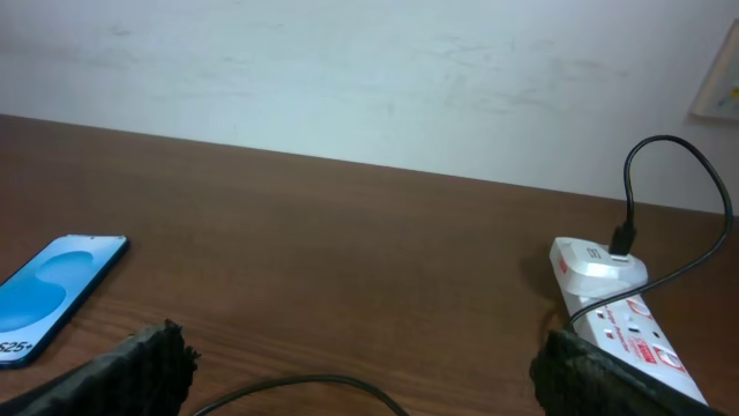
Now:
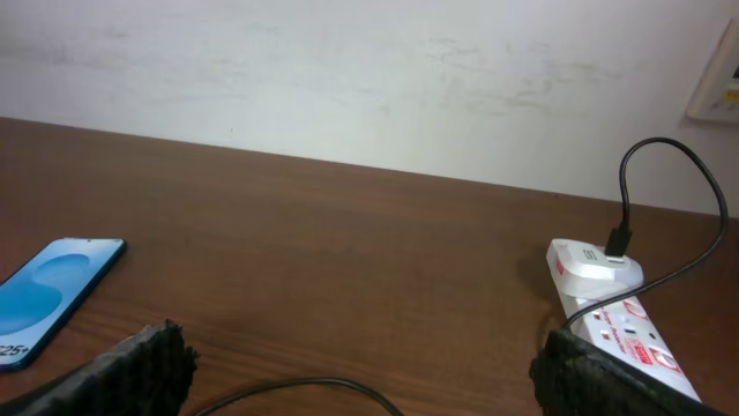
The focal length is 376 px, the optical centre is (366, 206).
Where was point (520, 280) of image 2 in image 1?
[523, 278]
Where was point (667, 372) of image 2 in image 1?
[672, 371]
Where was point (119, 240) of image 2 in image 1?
[122, 238]
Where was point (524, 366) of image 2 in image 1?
[526, 366]
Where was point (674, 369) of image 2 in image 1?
[679, 368]
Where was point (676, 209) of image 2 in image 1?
[680, 208]
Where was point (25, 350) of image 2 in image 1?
[29, 347]
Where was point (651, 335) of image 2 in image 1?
[655, 334]
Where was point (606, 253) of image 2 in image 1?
[610, 252]
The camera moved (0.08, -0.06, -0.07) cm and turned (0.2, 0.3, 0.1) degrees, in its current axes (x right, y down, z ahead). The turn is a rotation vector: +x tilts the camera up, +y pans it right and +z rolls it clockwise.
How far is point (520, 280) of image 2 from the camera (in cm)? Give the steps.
Match in image 1: (523, 278)
Lens distortion: small
Without the rotation = (523, 278) rotated by (-0.2, -0.3, -0.1) degrees = (521, 279)
Parallax in x = 521 - 520 = 1 px, too small to triangulate
Depth by eye ≈ 39.8 cm
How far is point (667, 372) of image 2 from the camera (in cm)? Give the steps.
Match in image 1: (672, 371)
Lens distortion: small
Without the rotation = (672, 371) rotated by (-0.2, -0.3, -0.1) degrees = (669, 371)
Parallax in x = 669 - 667 = 2 px, too small to triangulate
Depth by eye ≈ 27.2 cm
